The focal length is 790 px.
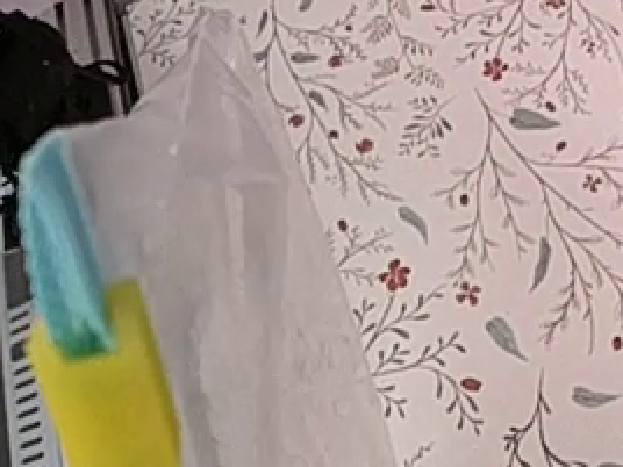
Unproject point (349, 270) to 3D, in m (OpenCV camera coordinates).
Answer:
(0.023, 0.022, 0.483)

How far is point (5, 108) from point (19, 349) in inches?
6.92

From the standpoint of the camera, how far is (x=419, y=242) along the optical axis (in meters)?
0.478

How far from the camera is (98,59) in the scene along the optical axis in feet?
2.136

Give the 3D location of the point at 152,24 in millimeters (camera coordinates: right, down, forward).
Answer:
(-132, -180, 655)

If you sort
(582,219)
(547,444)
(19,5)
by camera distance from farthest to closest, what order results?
1. (19,5)
2. (582,219)
3. (547,444)

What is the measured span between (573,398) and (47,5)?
589 millimetres

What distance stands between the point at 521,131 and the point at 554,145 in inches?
0.93

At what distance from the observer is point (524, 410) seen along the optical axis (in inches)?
16.15

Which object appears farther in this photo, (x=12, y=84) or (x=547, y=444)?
(x=12, y=84)

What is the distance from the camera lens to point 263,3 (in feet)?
2.043

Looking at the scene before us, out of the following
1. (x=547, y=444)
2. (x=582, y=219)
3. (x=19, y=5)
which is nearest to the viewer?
(x=547, y=444)

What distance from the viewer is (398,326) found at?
456 millimetres

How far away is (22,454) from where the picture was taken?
0.485 m

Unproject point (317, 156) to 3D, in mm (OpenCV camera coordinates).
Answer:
(4, -51, 532)

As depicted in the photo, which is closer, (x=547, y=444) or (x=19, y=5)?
(x=547, y=444)

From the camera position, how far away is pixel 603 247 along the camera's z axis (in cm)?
44.1

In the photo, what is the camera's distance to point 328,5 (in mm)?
600

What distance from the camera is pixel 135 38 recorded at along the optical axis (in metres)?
0.653

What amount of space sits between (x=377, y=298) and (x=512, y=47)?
0.203 meters

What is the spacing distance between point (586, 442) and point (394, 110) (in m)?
0.252

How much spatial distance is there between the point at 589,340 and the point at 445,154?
0.500ft
